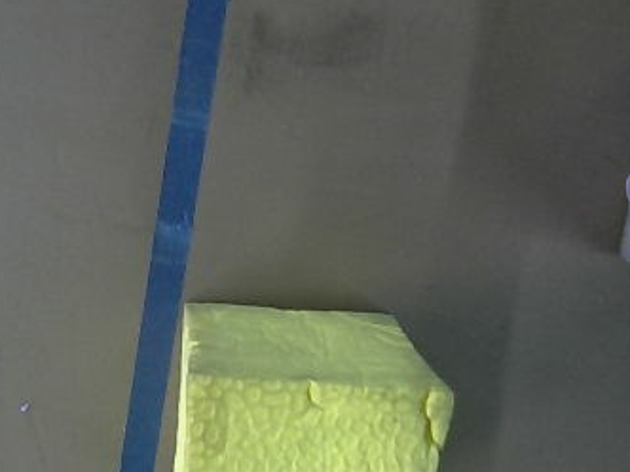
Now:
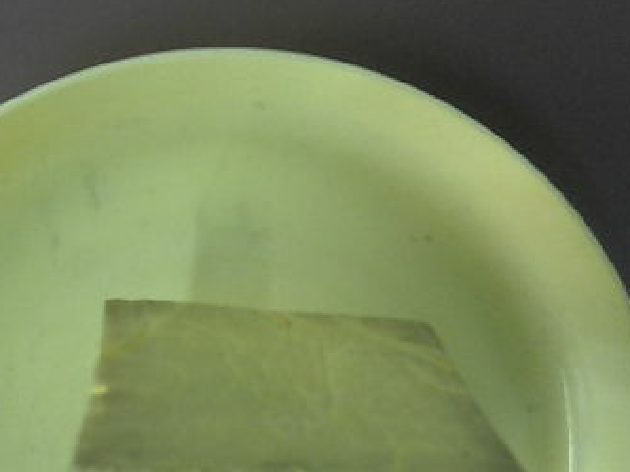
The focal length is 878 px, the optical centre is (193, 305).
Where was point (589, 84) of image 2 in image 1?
out of view
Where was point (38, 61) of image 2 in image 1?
out of view
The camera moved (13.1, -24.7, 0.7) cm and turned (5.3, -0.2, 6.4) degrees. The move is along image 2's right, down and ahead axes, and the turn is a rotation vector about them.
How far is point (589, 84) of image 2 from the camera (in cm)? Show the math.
Match in image 1: out of view, so can't triangulate
Depth by eye ≈ 18.9 cm
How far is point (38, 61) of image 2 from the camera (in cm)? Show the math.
Match in image 1: out of view, so can't triangulate
Depth by eye ≈ 18.3 cm
